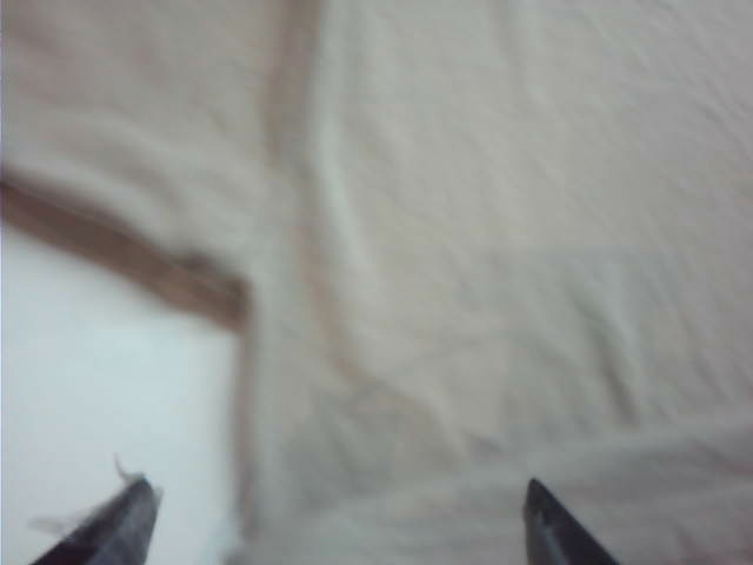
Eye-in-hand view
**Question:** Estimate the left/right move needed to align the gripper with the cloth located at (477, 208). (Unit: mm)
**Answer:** 45 mm right.

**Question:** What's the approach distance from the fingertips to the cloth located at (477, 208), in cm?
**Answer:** 14.3 cm.

